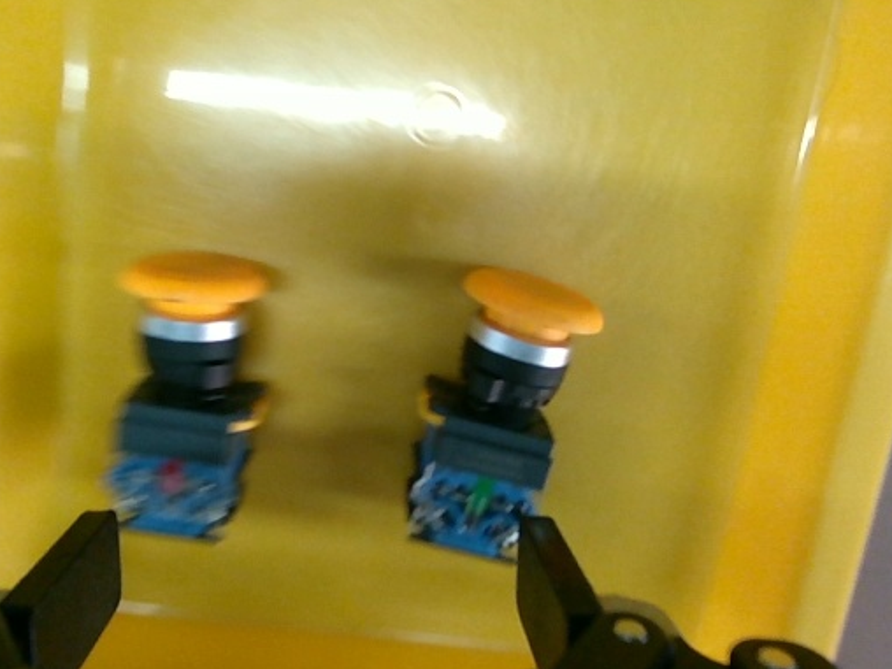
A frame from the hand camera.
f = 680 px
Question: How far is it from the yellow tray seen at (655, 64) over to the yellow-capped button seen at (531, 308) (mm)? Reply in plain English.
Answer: Between the yellow tray seen at (655, 64) and the yellow-capped button seen at (531, 308), the distance is 81 millimeters.

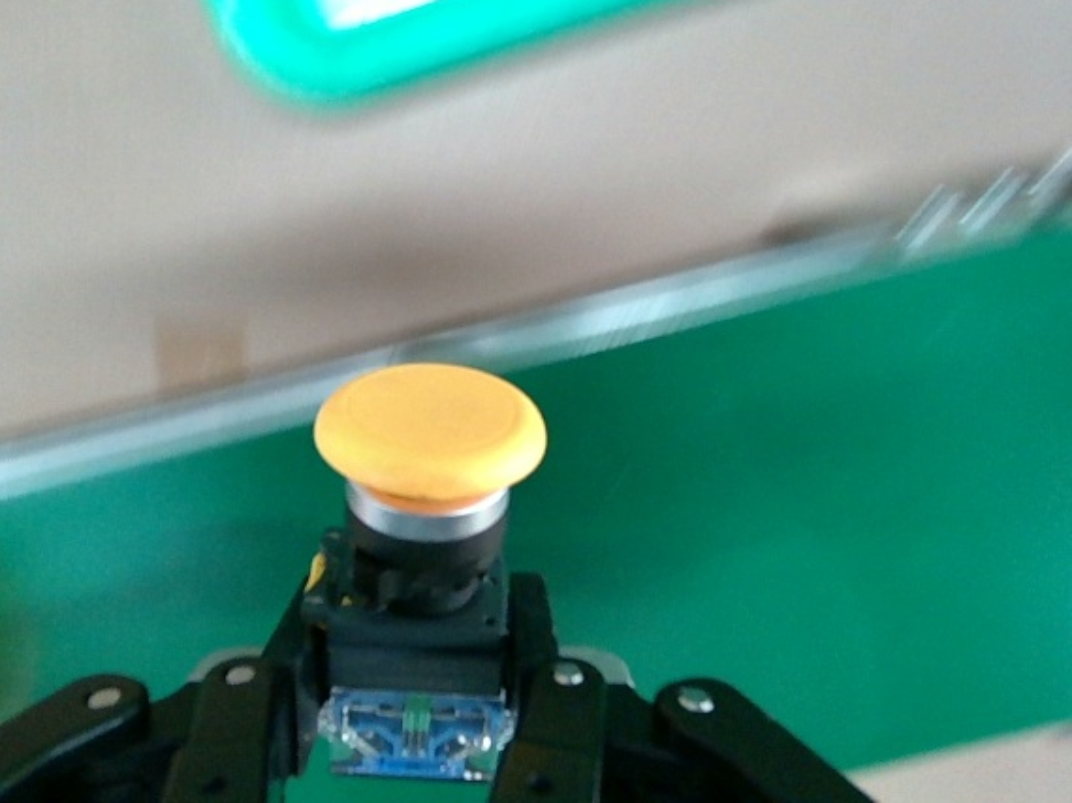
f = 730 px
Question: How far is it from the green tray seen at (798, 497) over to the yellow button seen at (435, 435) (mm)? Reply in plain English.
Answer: Between the green tray seen at (798, 497) and the yellow button seen at (435, 435), the distance is 110 millimeters.

